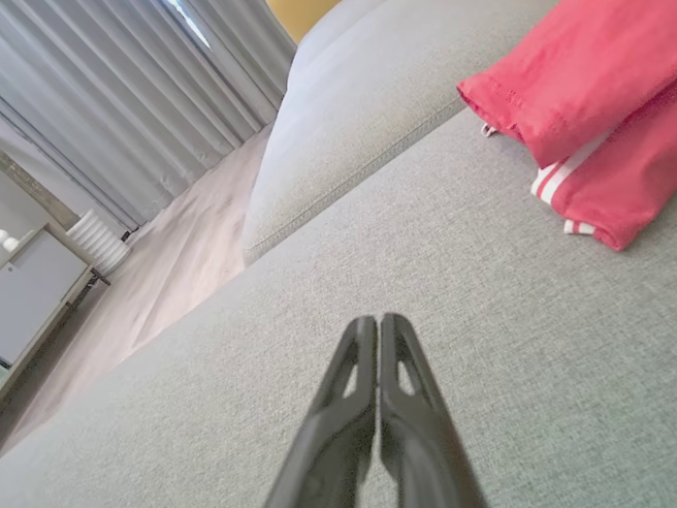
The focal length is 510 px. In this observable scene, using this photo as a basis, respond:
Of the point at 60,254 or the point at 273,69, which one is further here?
the point at 273,69

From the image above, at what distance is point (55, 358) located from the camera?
2.62m

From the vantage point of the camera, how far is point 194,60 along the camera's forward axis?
11.632 ft

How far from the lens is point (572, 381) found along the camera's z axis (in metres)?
0.17

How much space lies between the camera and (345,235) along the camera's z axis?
37.1 cm

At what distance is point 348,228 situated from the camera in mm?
376

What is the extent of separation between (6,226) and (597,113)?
3594mm

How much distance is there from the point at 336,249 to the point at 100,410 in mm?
259

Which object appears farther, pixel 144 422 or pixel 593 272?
pixel 144 422

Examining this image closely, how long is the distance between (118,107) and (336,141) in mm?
3466

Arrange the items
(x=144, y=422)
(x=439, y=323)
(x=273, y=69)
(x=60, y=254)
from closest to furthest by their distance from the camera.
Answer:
(x=439, y=323), (x=144, y=422), (x=60, y=254), (x=273, y=69)

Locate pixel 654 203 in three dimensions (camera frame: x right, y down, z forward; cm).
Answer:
(12.2, -1.9, 18.9)

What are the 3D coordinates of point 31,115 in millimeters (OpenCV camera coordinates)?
(-2111, -953, 3702)

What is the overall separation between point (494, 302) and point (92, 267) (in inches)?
127.98

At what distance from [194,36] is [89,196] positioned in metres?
1.42

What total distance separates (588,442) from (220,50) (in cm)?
374.4

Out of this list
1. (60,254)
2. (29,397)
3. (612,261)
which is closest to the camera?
(612,261)

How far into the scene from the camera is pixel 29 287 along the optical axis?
2615 millimetres

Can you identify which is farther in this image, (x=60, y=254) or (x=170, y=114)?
(x=170, y=114)

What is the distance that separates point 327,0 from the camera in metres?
2.58

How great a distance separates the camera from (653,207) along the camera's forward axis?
0.619 ft

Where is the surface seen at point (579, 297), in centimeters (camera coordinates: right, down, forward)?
(9.5, 1.7, 19.3)

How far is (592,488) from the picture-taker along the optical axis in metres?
0.14
